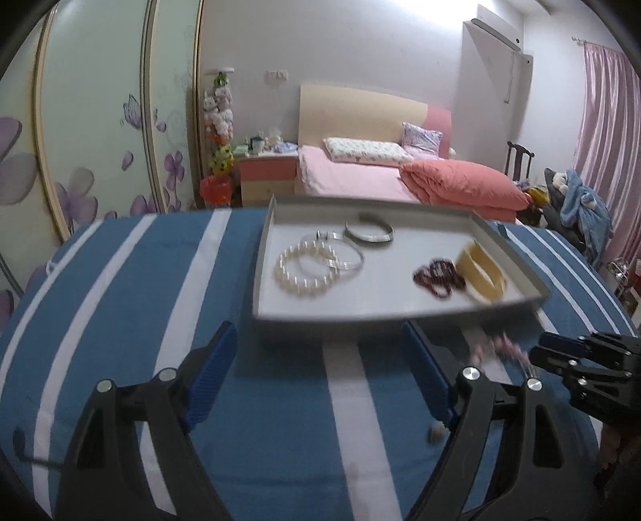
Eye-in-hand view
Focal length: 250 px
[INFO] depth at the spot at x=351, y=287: 0.23 m
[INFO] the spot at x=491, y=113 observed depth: 1.89 m
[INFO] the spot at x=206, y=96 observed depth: 1.44 m
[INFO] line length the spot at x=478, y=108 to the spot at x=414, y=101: 0.88 m
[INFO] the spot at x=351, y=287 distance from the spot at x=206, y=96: 1.99 m
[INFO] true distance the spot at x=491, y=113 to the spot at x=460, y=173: 1.89 m
